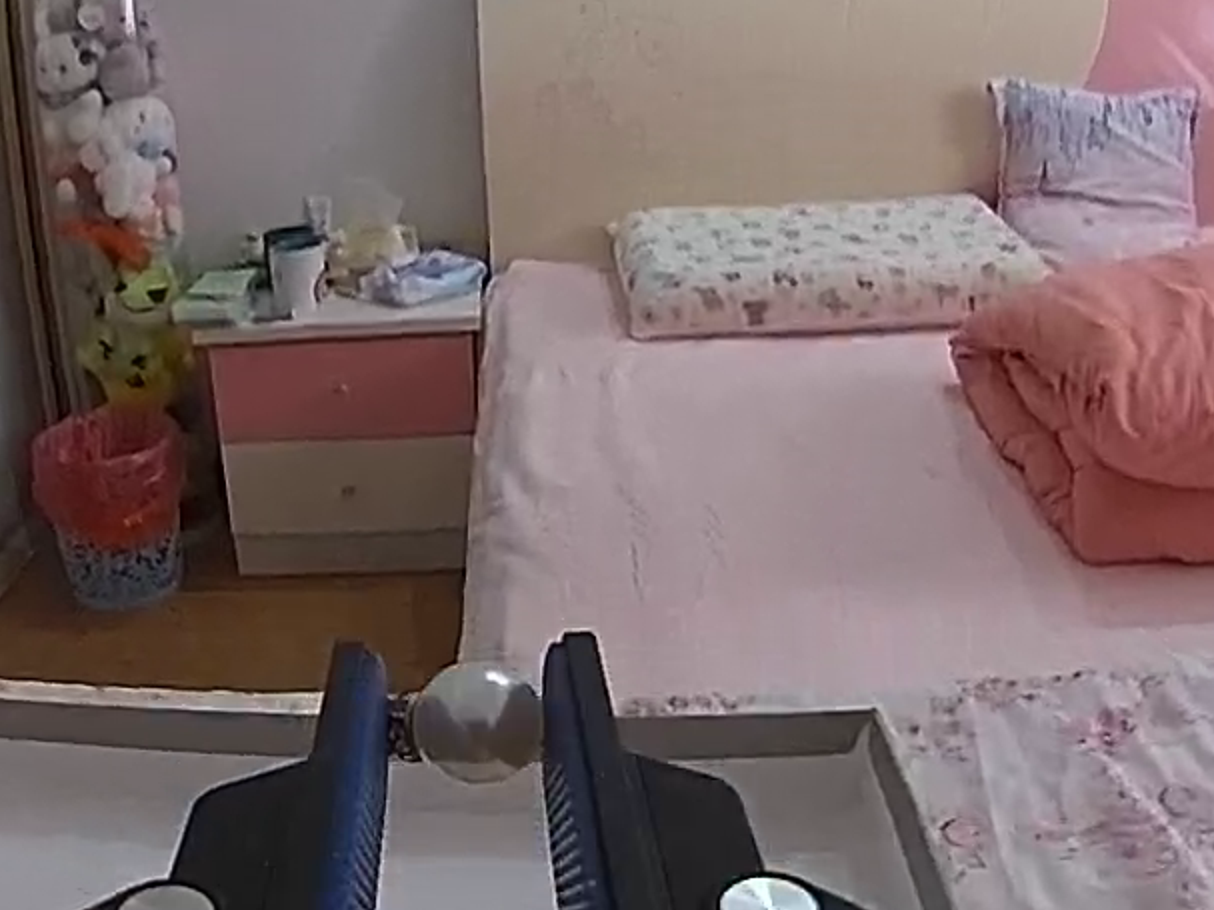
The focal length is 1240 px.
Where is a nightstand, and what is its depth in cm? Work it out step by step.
Location: (351, 409)
Edge pixels: (336, 298), (343, 570)
Apparent size = √((343 - 336)² + (570 - 298)²) = 272 px
Physical size ≈ 46.8 cm
Depth = focal length × physical size / apparent size = 1240 × 46.8 / 272 = 213.4 cm
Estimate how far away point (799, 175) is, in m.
2.14
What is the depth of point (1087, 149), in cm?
195.8
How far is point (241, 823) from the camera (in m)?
0.09
